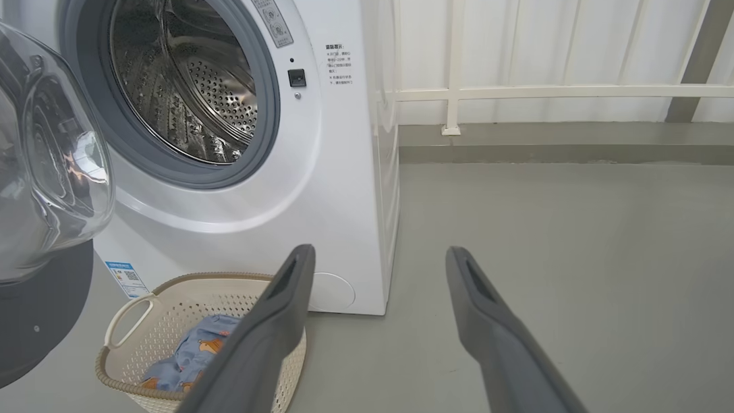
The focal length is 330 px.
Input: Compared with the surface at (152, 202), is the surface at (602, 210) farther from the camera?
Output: yes
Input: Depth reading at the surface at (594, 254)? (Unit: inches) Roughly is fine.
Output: about 28 inches
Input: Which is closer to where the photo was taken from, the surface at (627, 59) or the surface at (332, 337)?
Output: the surface at (332, 337)
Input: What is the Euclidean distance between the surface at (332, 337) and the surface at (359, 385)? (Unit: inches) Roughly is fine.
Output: about 4 inches
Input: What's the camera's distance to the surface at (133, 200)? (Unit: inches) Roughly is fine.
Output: about 22 inches
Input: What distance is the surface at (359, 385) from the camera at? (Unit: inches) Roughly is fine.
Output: about 21 inches
